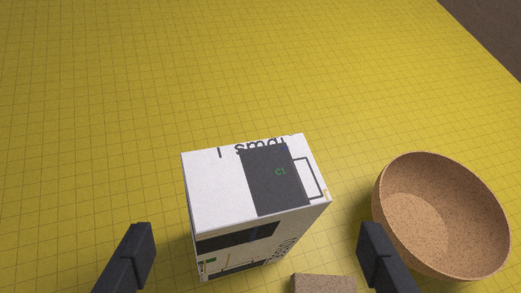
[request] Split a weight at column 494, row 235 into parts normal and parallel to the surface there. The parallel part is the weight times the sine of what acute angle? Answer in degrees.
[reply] 79
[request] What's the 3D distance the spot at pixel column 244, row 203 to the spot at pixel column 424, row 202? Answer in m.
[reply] 0.298
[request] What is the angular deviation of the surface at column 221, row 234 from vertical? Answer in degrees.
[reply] 0
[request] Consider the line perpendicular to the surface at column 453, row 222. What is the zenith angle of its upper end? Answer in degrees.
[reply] 48
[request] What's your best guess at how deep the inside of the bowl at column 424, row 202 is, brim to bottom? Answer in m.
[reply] 0.058
